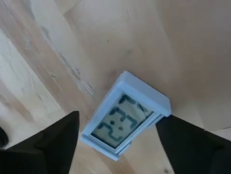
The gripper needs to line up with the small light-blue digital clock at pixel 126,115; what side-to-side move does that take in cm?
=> 0.4 centimeters right
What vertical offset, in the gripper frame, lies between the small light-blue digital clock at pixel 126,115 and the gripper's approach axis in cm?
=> 0.8 centimeters up
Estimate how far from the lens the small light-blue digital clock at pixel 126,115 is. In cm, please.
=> 9.4 centimeters
